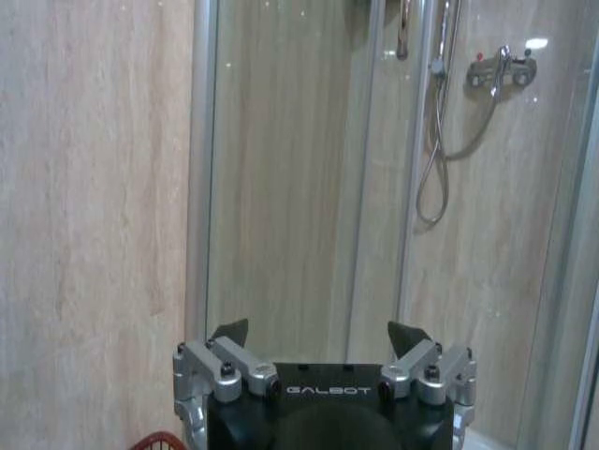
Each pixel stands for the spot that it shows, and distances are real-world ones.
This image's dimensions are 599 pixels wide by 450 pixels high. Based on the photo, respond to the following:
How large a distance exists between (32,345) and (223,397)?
1.248ft

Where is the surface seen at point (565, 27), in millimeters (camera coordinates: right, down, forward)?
(660, -378, 764)

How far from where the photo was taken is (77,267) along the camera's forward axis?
38.8cm

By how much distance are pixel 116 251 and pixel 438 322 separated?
818 millimetres

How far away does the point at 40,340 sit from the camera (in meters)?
0.366

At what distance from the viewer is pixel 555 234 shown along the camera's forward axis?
76.0 centimetres

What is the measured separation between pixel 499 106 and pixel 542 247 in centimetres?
29.5

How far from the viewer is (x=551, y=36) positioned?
0.775 m

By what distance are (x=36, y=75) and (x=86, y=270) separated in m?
0.176

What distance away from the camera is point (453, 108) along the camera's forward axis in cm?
86.7

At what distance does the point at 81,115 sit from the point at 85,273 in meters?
0.148

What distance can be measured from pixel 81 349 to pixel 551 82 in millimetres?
1069

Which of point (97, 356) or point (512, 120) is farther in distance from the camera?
point (512, 120)

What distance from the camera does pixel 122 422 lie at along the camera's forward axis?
0.462 m

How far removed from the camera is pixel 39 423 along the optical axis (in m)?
0.377

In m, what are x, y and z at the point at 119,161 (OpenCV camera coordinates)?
(-0.245, -0.069, 0.414)

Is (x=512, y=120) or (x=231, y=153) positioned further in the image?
(x=512, y=120)

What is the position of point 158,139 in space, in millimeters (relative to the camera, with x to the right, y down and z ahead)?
(-212, -101, 455)

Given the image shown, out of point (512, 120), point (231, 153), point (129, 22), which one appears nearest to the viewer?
point (129, 22)

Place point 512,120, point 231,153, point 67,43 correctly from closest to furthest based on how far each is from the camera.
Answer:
point 67,43 < point 231,153 < point 512,120

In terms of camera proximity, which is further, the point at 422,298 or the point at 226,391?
the point at 422,298

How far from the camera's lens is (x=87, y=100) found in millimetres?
376

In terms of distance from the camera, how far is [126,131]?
41.8cm
